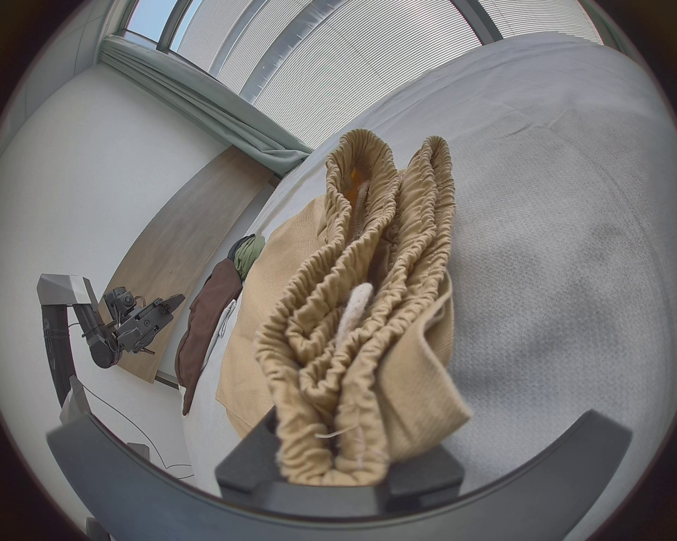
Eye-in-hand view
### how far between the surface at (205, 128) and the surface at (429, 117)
about 148.9 cm

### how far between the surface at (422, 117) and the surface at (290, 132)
about 113.4 cm

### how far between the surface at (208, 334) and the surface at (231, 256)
about 23.7 cm

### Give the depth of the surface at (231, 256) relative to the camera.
about 49.2 cm

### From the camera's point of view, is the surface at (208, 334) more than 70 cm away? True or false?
false

